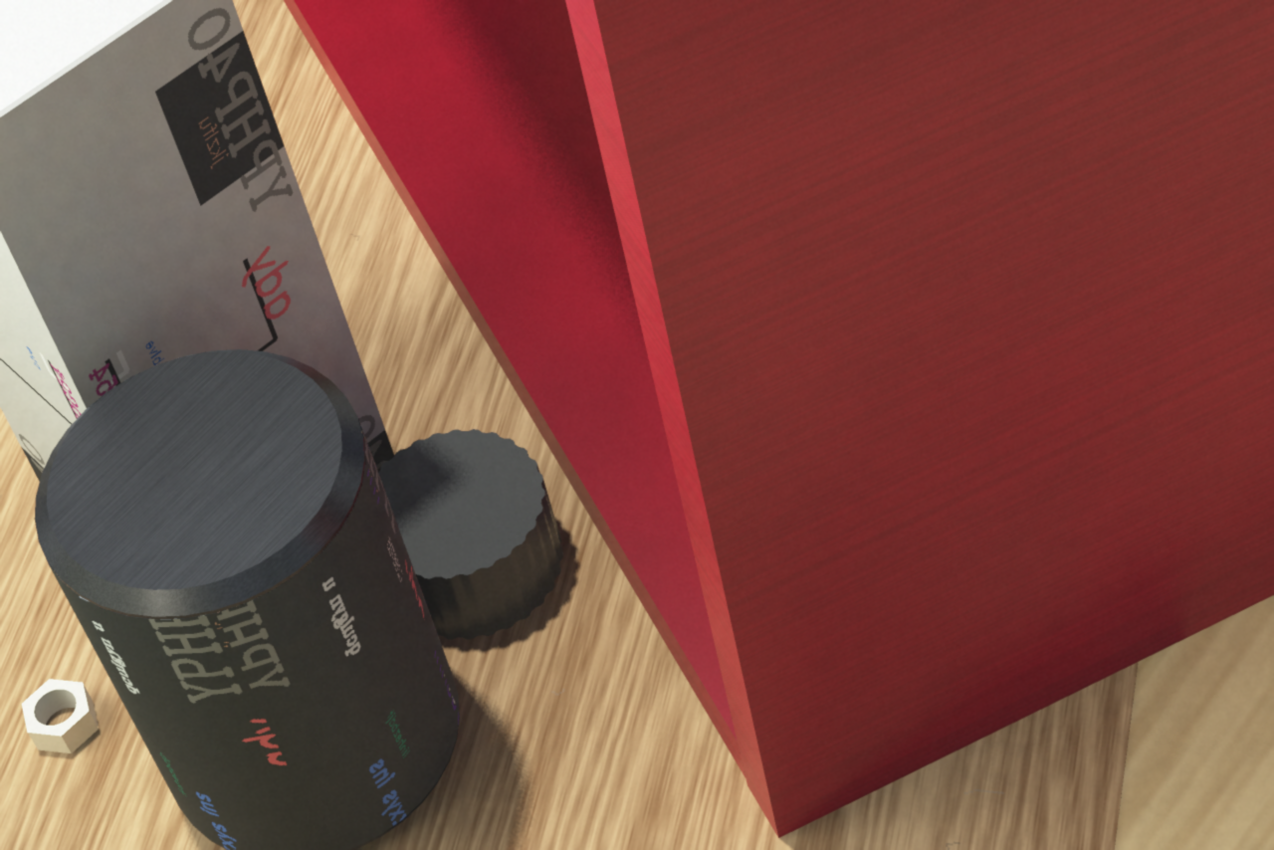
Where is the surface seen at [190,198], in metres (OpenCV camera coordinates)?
(-0.101, -0.051, 0.616)

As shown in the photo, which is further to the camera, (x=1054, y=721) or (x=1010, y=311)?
(x=1054, y=721)

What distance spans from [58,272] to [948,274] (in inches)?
7.99

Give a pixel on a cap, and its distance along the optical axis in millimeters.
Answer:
(475, 530), 676 millimeters

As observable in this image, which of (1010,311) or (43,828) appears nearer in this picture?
(1010,311)

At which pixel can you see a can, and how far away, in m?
(252,600), 0.571 m

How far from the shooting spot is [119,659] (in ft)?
1.949

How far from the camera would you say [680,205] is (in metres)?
0.478

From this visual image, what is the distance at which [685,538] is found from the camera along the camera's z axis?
2.217 ft

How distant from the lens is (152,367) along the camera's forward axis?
612 mm

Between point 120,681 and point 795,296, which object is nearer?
point 795,296

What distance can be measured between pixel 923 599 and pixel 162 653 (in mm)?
165

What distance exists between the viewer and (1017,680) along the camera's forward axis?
0.634m

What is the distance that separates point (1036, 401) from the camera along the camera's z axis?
0.563 meters

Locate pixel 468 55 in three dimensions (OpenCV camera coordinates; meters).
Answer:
(-0.050, -0.109, 0.802)

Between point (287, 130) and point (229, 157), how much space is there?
20.3 cm

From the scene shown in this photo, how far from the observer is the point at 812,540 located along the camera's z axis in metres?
0.563

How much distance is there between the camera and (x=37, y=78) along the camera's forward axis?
1.874ft

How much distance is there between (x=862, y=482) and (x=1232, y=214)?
9.2 centimetres
